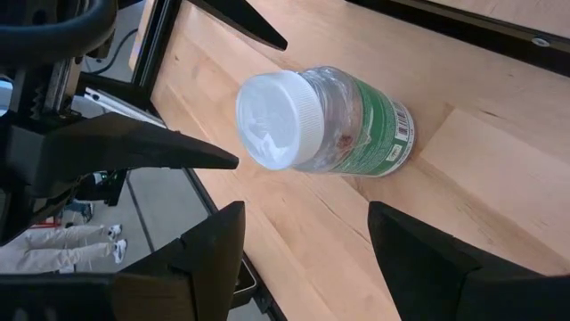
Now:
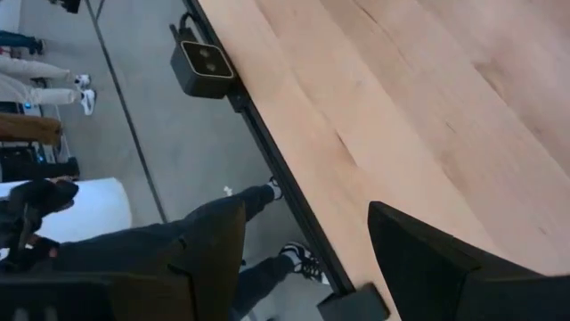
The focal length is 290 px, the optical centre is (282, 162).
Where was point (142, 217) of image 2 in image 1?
out of view
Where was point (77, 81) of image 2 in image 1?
[109, 233]
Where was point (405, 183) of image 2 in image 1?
out of view
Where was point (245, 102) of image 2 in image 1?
[269, 304]
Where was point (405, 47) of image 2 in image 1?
hidden
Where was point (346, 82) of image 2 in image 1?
[358, 294]
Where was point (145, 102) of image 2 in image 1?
hidden
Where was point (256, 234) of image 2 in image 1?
out of view
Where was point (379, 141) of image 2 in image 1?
out of view
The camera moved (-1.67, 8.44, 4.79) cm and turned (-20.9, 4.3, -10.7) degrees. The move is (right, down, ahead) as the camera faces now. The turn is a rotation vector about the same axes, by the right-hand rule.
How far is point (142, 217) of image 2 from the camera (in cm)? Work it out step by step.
Match in image 1: out of view, so can't triangulate
Depth by eye ≈ 228.8 cm
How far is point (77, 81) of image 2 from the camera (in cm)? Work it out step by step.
Match in image 1: (109, 233)
Lens distortion: small
Corrected for the turn = (109, 233) rotated by (20.9, -4.3, 10.7) degrees = (78, 90)
Shift in y = 90 − 81 = 9 px, too small to triangulate
Depth by eye ≈ 285.4 cm
